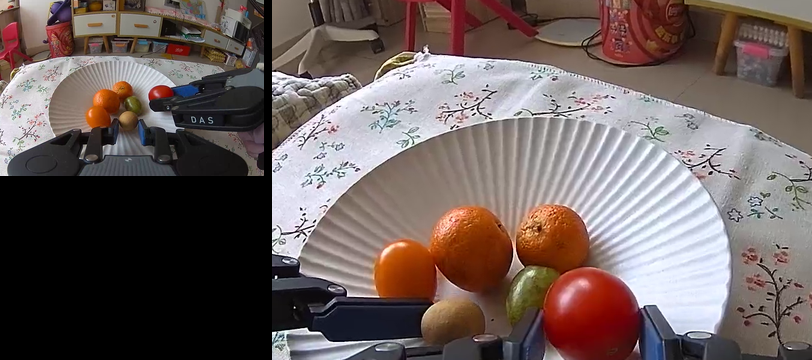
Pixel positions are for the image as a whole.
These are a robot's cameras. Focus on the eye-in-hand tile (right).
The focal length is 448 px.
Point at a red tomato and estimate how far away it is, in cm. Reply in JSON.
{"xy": [592, 317], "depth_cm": 13.2}
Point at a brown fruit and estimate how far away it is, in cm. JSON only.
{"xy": [452, 319], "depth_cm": 16.6}
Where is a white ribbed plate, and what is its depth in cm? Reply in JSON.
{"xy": [565, 161], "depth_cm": 25.8}
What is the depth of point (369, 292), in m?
0.203
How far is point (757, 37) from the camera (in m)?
0.993
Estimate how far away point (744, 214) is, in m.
0.257
